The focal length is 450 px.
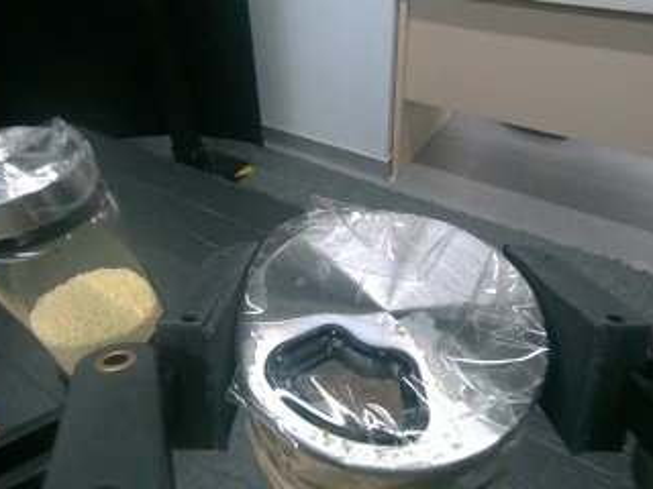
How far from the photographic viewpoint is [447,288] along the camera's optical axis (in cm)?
8.5

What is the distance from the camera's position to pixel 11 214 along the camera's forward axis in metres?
0.157

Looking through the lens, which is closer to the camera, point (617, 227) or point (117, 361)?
point (117, 361)

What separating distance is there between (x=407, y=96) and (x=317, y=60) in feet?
1.180

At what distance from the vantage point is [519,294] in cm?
8.5

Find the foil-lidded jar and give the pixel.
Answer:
(388, 337)

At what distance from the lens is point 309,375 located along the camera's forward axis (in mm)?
76

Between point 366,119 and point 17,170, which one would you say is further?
point 366,119

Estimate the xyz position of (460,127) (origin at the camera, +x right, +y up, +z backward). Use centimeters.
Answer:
(63.7, 55.8, -209.4)

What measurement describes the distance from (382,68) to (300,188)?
548 mm

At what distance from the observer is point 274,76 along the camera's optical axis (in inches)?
70.27

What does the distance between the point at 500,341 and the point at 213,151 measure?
2.021 meters

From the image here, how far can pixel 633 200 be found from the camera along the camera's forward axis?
1.629 metres

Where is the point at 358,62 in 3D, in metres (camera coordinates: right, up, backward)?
(0.111, 0.633, -1.536)

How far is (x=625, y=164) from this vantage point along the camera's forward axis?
5.898 ft

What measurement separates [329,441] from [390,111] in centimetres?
163.5

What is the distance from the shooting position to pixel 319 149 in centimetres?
188.9

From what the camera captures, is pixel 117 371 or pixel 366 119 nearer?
pixel 117 371
